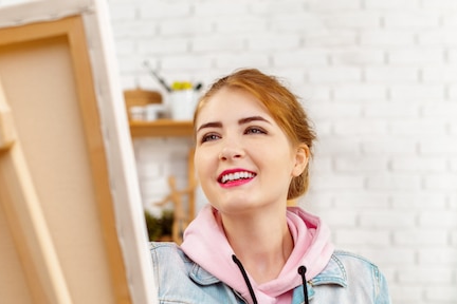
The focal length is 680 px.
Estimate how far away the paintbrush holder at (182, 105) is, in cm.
309.4
